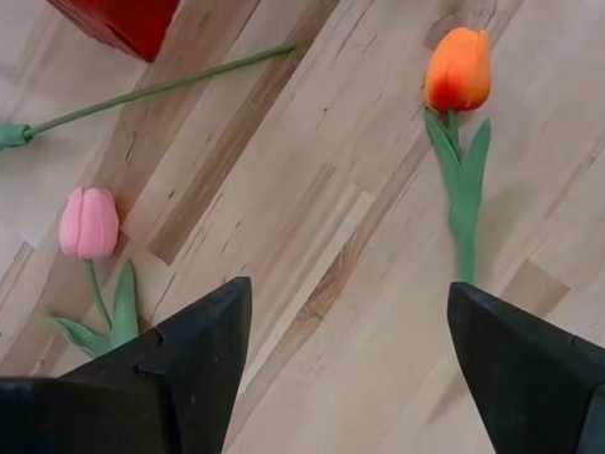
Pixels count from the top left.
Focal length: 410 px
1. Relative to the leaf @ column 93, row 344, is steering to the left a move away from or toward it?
toward
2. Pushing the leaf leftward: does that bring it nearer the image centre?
no
